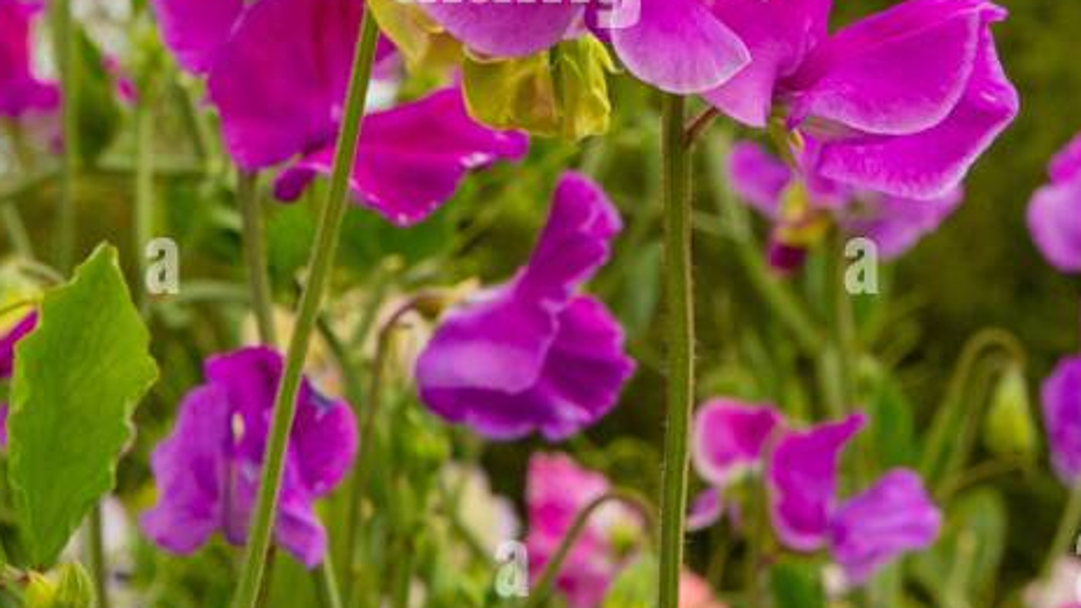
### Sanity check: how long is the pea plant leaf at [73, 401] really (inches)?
1.4 inches, roughly.

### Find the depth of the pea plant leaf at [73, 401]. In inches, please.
Roughly 17.2 inches.

